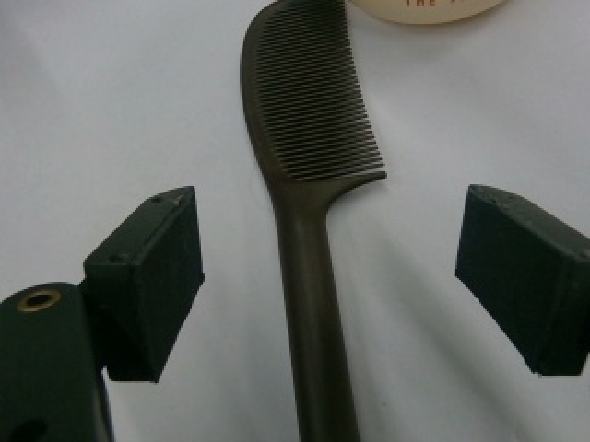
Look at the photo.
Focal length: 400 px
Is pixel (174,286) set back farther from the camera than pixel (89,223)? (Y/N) N
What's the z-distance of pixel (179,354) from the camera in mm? 156 mm
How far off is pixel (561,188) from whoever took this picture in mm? 142 mm
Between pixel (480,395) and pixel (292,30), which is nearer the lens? Pixel (480,395)
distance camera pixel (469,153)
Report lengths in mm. 154 mm
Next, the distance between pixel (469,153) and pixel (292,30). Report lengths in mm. 98 mm
